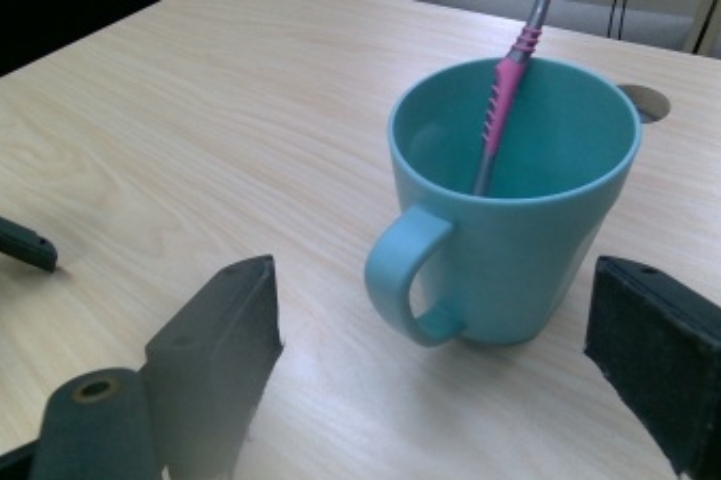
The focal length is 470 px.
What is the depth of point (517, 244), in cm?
15.1
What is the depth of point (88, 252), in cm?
29.3
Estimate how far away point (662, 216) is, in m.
0.261
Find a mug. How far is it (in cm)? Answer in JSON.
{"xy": [510, 203], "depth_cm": 13.6}
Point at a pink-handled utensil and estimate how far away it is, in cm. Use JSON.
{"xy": [506, 90], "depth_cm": 18.3}
